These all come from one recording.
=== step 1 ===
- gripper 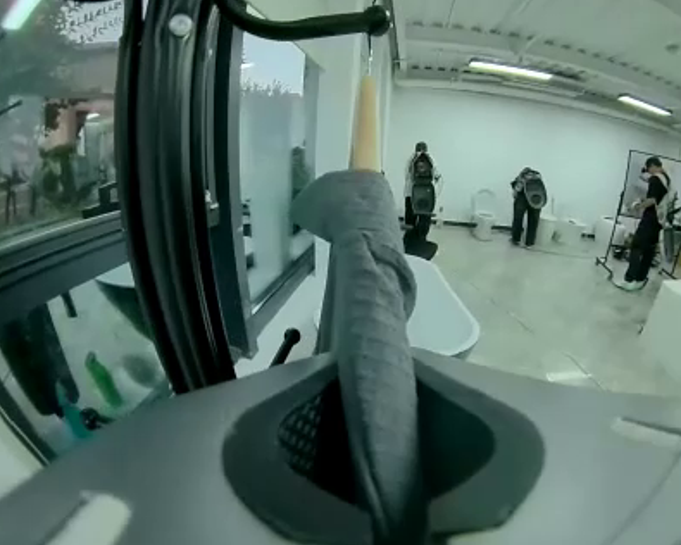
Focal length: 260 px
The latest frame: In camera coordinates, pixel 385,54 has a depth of 246cm.
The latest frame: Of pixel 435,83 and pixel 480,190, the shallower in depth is pixel 435,83.
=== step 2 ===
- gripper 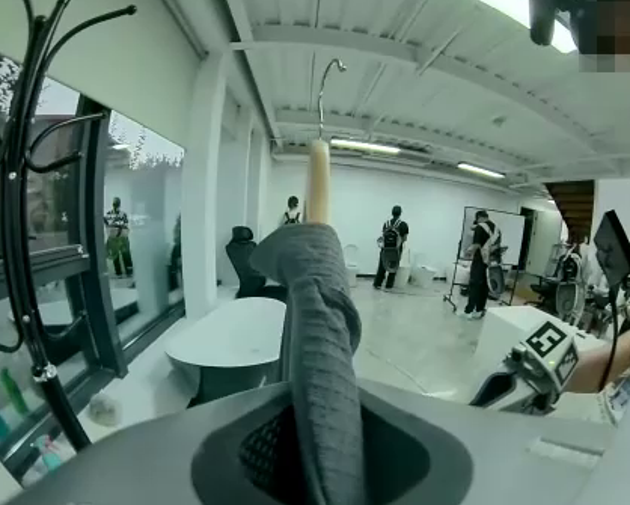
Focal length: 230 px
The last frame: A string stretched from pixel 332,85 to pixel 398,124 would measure 138cm.
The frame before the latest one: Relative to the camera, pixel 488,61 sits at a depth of 223cm.
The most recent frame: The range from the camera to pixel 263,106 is 291cm.
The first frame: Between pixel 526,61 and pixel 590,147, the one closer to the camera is pixel 526,61.
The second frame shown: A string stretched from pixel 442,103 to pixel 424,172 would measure 215cm.
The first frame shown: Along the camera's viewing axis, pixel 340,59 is 116cm out.
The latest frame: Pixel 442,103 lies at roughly 238cm from the camera.
